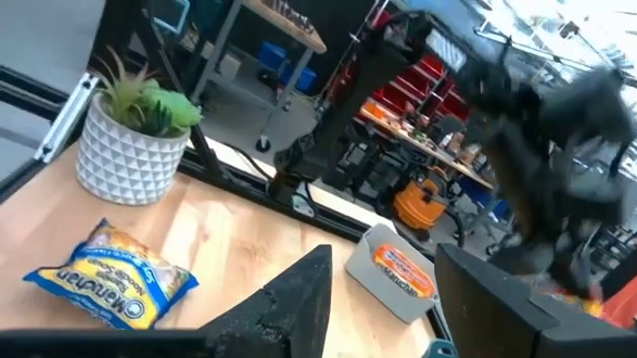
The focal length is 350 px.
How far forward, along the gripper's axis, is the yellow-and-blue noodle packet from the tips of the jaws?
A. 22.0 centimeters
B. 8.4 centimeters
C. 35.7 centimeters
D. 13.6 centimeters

A. 22.0 centimeters

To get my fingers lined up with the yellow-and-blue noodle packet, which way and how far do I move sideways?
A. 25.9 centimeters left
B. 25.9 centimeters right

A. 25.9 centimeters left

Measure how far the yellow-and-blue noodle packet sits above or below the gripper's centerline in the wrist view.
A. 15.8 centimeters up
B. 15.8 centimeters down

B. 15.8 centimeters down

